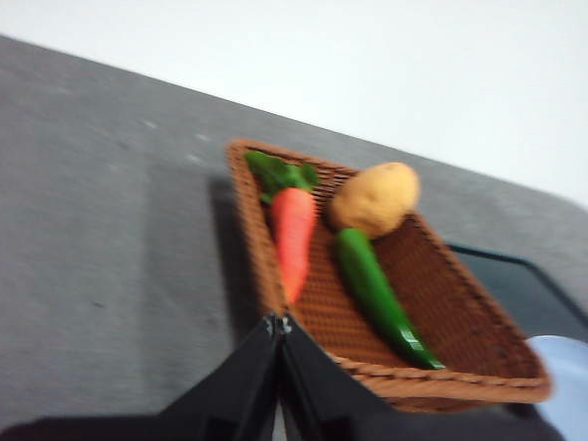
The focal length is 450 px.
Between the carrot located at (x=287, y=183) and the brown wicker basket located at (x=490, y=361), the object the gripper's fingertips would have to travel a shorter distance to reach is the brown wicker basket.
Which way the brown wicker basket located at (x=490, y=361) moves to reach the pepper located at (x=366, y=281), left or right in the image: left.
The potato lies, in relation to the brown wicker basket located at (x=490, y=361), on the left side of it in the image.
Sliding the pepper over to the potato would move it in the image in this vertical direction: up.
